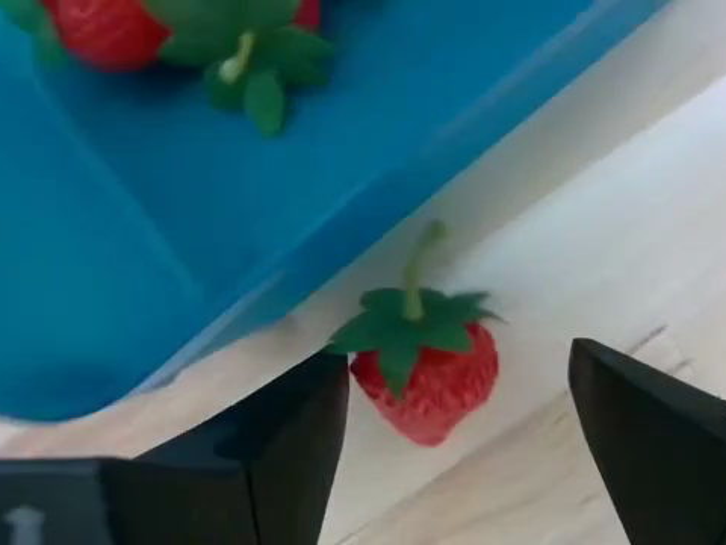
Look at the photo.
> Find the depth of the strawberry seen at (422, 359).
approx. 107mm
> Which is closer to where the photo was taken from, the surface at (717, 261) or the surface at (226, 118)?
the surface at (717, 261)
> What's the z-distance of the surface at (474, 333) from the camera?
approx. 114mm
> Which is the more distant of the surface at (655, 438) and the surface at (505, 59)?
the surface at (505, 59)
> What's the range from the camera to the tupperware seen at (121, 259)?
approx. 118mm
